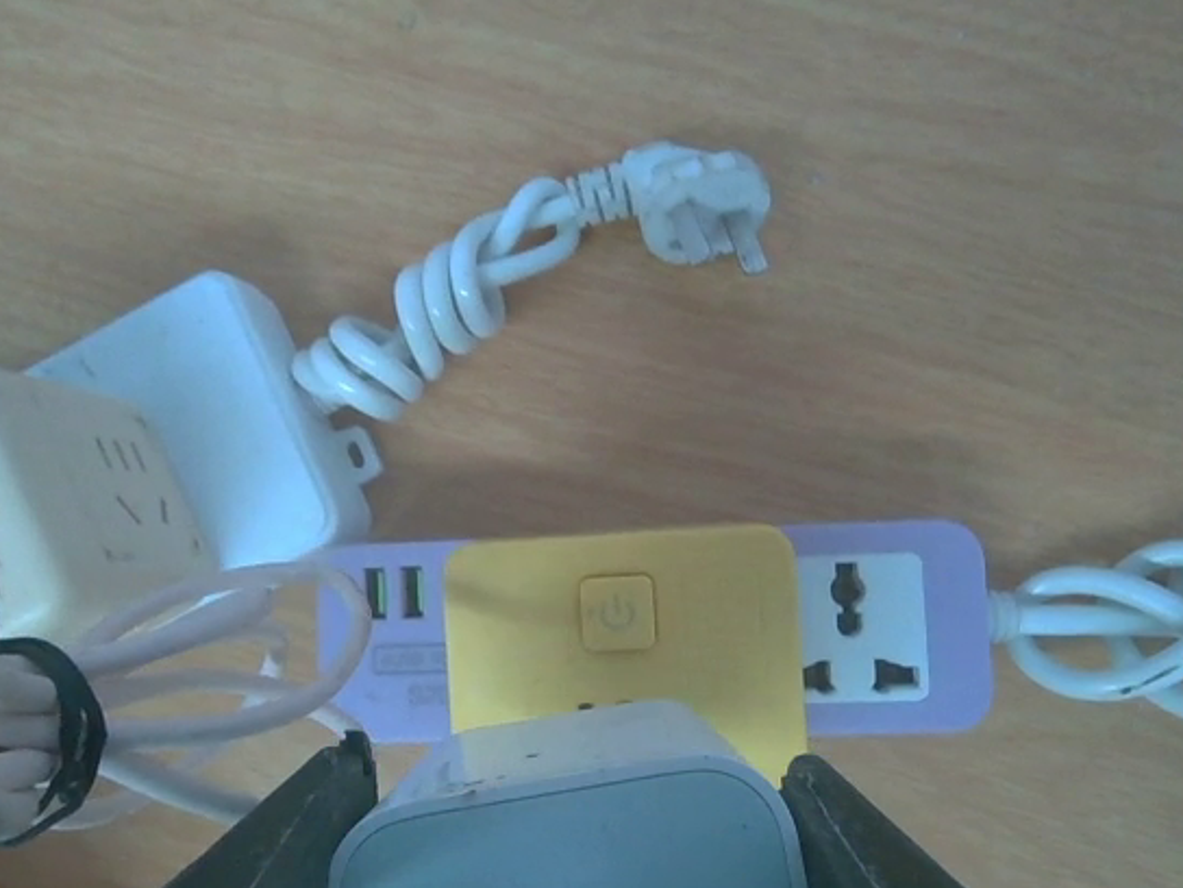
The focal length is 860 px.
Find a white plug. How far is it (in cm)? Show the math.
Position in the image: (699, 203)
Opposite edges: (631, 197), (767, 215)
Apparent span = sqrt((767 - 631)^2 + (215 - 197)^2) = 137 px
True span ≈ 3.5 cm
Depth = focal length * true span / apparent span = 860 * 3.5 / 137 = 22.0 cm
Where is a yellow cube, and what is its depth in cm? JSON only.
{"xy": [623, 621], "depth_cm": 13.9}
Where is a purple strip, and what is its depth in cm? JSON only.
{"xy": [407, 695], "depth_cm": 20.5}
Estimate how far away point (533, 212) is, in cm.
22.2
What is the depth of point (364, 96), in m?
0.246
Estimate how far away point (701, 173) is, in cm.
20.7
